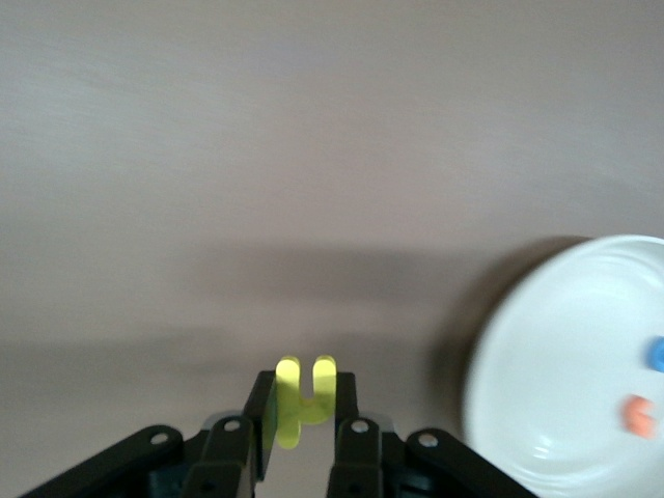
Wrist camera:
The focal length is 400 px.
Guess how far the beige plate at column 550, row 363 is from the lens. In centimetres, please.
27 cm.
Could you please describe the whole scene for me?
The view looks down on a plain, greyish surface with soft shadows across it. At the bottom, two black gripper fingers hold a small yellow piece with rounded prongs. A round white dish, partly cut off at the right edge, contains a blue piece and an orange-pink piece.
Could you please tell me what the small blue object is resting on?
A white dish
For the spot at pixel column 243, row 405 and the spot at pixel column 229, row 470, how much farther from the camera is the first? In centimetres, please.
14 cm.
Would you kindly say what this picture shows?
A black gripper holds a small yellow piece above a plain greyish surface, with a white dish holding small coloured pieces at the right.
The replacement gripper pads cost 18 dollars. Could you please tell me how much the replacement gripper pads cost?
The replacement gripper pads cost 18 dollars.
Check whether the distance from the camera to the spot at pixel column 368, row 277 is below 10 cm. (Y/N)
N.
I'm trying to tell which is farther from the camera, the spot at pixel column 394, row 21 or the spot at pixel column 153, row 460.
The spot at pixel column 394, row 21.
